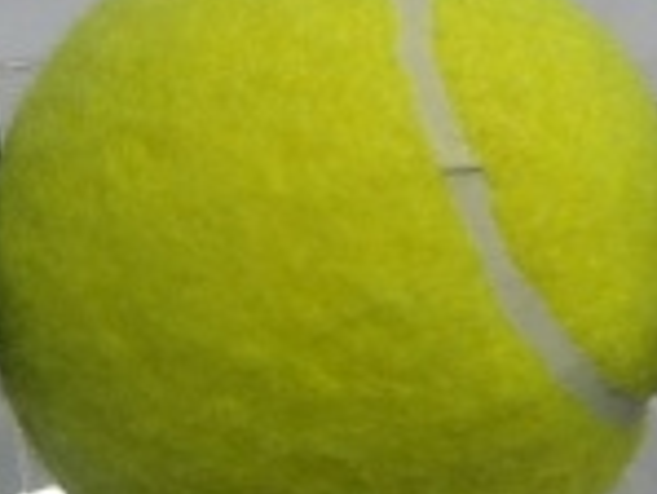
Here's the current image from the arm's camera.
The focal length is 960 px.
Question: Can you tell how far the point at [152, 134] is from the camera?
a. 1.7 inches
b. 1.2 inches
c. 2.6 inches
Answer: c. 2.6 inches

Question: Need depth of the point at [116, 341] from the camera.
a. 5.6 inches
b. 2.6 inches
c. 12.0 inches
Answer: b. 2.6 inches

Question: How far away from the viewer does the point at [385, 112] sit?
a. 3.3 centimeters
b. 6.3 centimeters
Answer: b. 6.3 centimeters

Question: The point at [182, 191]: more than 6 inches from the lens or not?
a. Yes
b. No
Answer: b. No

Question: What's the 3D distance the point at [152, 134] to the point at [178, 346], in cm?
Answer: 1.5 centimeters

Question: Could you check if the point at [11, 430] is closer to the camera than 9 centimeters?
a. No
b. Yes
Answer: a. No

